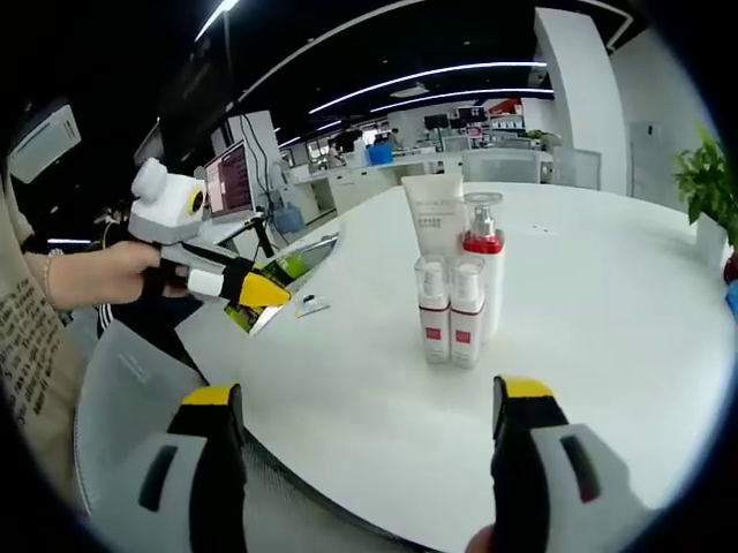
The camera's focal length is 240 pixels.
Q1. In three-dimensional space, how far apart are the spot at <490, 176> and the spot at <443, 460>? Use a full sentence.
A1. A string stretched from the spot at <490, 176> to the spot at <443, 460> would measure 1.200 m.

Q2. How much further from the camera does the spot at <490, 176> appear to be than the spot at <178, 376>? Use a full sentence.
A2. The extra depth of the spot at <490, 176> over the spot at <178, 376> is 0.745 m.

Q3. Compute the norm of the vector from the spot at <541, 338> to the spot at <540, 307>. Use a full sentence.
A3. The vector from the spot at <541, 338> to the spot at <540, 307> has a length of 0.059 m.

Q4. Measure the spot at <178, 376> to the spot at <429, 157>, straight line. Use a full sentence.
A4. The estimated distance from the spot at <429, 157> to the spot at <178, 376> is 2.890 m.

